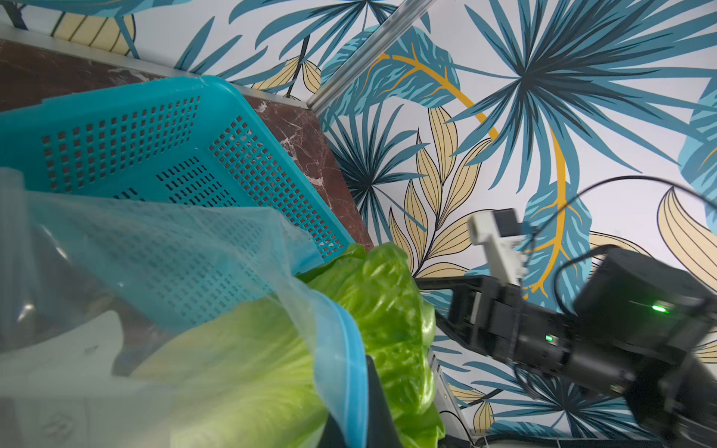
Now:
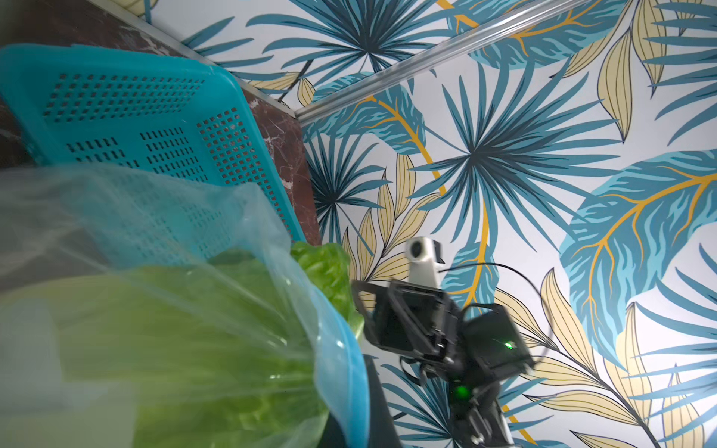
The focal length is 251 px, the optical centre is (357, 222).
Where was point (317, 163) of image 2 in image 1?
[343, 149]
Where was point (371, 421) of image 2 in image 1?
on the gripper
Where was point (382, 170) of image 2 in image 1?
[415, 134]
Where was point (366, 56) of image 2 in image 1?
[366, 7]
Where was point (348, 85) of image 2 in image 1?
[355, 51]
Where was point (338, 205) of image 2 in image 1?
[376, 187]
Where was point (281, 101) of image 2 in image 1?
[290, 95]
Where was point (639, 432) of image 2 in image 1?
out of view
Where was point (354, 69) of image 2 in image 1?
[357, 28]
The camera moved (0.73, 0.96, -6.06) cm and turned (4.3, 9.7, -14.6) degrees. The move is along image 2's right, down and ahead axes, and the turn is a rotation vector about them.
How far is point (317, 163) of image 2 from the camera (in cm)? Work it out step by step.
In image 1: (343, 149)
Lens distortion: small
With the camera's turn undone = (343, 149) rotated by (-4.3, -9.7, 14.6) degrees = (317, 161)
Shift in y = 161 - 163 = -2 px, too small to triangulate
Estimated depth: about 81.3 cm
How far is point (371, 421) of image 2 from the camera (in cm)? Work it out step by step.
In image 1: it moves with the camera, so can't triangulate
Estimated depth: about 6.4 cm
